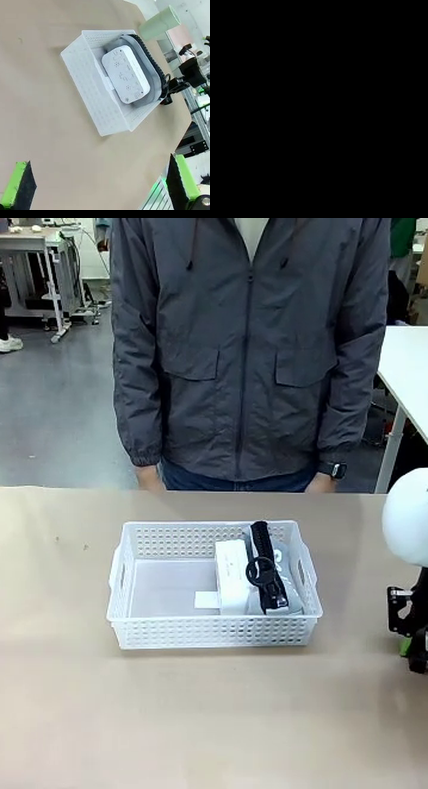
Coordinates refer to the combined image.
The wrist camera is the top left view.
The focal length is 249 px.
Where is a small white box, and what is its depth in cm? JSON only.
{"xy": [126, 75], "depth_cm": 59.2}
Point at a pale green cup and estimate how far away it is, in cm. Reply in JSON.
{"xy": [161, 23], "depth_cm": 91.5}
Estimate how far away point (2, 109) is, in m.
0.353
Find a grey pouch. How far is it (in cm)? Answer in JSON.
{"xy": [149, 94], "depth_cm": 62.3}
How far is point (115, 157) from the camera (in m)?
0.508
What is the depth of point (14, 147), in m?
0.343
